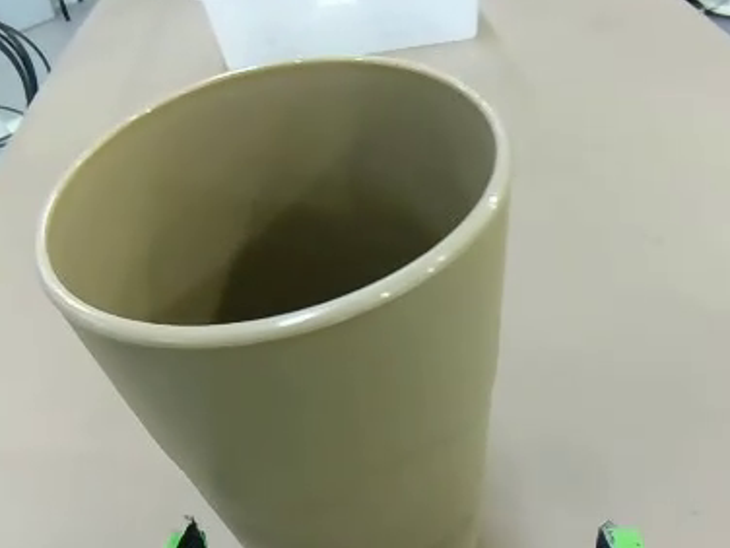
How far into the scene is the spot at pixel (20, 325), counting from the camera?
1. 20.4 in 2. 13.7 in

2. 13.7 in

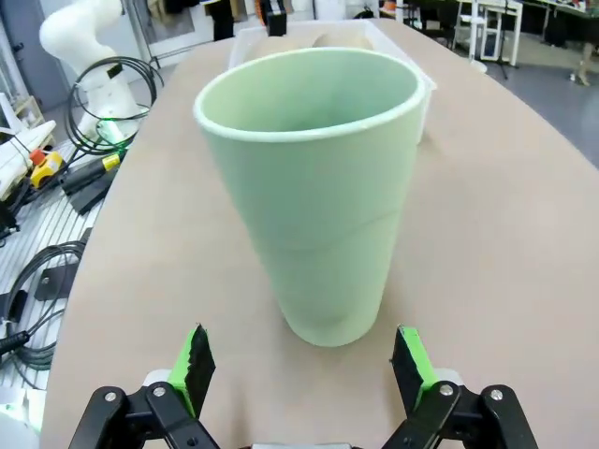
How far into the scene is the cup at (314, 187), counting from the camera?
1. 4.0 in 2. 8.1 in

1. 4.0 in

